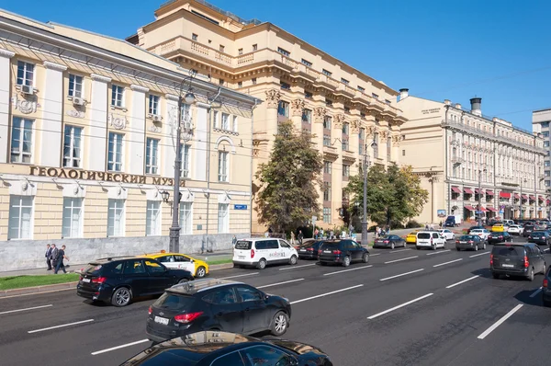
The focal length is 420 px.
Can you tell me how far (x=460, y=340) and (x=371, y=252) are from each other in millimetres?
26173

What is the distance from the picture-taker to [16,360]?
27.9 feet

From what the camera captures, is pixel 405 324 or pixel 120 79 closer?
pixel 405 324

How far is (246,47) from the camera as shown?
51000 mm

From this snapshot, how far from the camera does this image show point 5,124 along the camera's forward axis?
22.5m

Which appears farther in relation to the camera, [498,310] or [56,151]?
[56,151]

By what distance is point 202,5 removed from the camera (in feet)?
163

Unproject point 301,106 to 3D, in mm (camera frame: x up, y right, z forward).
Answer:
(9236, 3152, 50625)

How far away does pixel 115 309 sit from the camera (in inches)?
534

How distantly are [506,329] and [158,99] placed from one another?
26172 mm

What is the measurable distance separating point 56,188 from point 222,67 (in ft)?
91.8

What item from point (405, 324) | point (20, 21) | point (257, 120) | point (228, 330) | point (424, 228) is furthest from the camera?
point (424, 228)

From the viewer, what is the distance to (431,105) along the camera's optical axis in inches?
3093

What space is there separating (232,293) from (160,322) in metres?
1.67

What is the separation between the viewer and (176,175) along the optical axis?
22906mm

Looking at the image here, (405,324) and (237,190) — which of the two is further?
(237,190)

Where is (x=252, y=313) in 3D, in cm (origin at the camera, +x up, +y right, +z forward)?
(-296, -53, 957)

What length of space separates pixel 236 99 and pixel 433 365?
3011 centimetres

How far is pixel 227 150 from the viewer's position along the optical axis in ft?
115

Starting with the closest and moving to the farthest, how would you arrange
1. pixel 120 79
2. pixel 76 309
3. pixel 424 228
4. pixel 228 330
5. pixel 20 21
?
pixel 228 330 < pixel 76 309 < pixel 20 21 < pixel 120 79 < pixel 424 228

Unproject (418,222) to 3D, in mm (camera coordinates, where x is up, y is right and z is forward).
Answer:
(-7220, 26415, 77750)

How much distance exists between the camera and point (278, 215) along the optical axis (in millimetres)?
39781

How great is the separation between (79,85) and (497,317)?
82.2 ft
